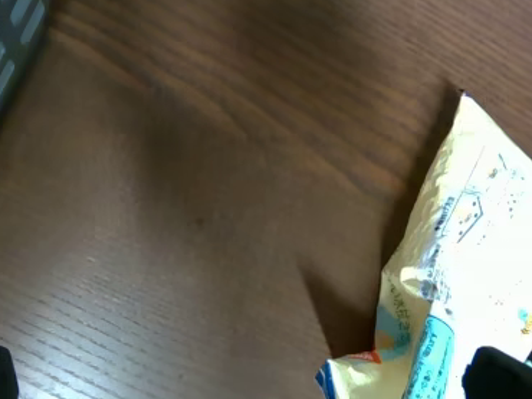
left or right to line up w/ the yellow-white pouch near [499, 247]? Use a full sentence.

To bring the tool in line with the yellow-white pouch near [499, 247], nudge it right.

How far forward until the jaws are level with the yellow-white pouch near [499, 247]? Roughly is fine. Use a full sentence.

Along where the gripper points, the separation between its tips and the yellow-white pouch near [499, 247] is 14 cm.

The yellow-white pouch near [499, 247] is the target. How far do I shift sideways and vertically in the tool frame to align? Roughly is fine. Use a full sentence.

The in-plane displacement from the gripper axis to the yellow-white pouch near [499, 247] amounts to 14 cm right and 6 cm down.

